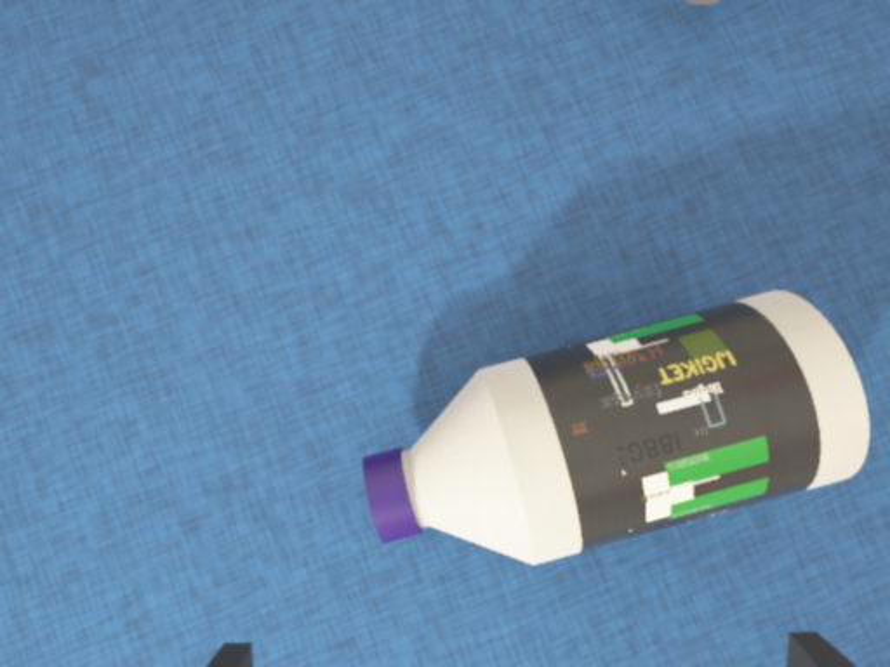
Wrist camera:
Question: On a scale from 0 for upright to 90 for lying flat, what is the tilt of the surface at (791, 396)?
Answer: 88°

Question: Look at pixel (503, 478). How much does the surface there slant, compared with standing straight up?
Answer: 56°

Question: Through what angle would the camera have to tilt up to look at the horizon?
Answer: 84°

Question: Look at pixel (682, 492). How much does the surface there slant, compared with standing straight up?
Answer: 57°

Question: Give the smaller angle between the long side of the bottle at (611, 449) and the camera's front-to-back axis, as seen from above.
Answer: 78°

